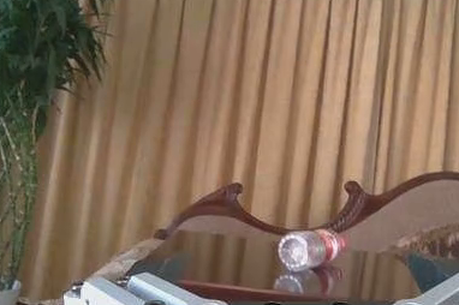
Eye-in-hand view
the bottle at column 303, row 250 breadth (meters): 0.06
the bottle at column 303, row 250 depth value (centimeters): 75
